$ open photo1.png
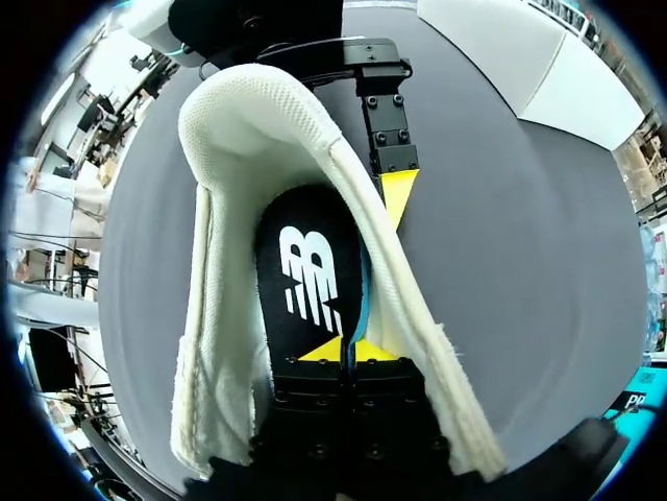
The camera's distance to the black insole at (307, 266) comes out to 10.2 centimeters.
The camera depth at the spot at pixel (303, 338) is 10.1 centimeters.
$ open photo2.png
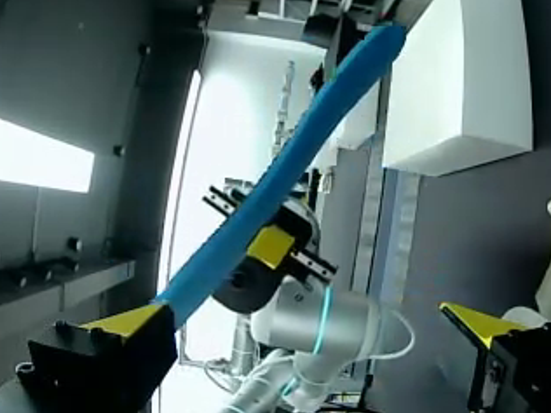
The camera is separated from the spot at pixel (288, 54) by 483.6 centimeters.
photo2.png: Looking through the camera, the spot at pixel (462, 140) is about 48.6 centimeters away.
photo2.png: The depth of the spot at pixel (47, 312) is 270.6 centimeters.
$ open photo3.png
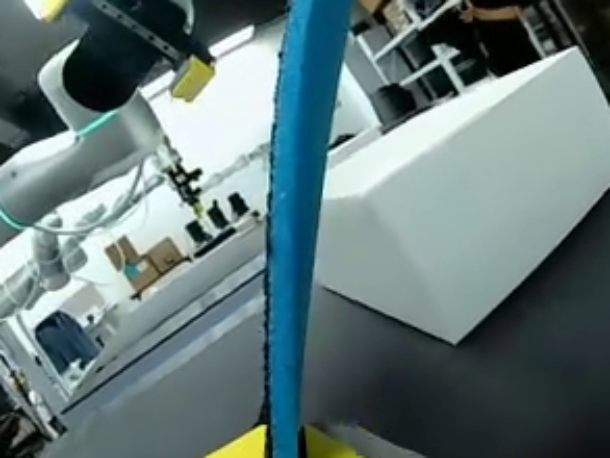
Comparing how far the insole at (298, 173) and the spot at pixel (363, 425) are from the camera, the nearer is the insole at (298, 173).
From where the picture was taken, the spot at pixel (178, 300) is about 153.4 centimeters away.
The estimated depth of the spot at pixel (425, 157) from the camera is 30.5 centimeters.
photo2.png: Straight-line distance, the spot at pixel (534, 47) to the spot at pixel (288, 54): 477.4 centimeters.
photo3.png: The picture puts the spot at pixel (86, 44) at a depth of 29.8 centimeters.
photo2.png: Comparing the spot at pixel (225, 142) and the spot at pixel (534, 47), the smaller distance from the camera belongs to the spot at pixel (534, 47).
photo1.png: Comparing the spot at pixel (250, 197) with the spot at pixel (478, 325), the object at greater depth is the spot at pixel (478, 325).
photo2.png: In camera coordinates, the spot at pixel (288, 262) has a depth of 33.1 centimeters.
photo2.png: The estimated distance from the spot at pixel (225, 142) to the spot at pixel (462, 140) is 459.7 centimeters.
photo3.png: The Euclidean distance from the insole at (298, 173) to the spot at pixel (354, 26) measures 533.4 centimeters.
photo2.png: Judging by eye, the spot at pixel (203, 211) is 494.0 centimeters from the camera.
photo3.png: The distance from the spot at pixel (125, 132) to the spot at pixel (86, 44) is 18.9 centimeters.
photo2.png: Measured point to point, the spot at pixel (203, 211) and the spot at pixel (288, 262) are 471.6 centimeters apart.
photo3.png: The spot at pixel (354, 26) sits 479.8 centimeters from the camera.
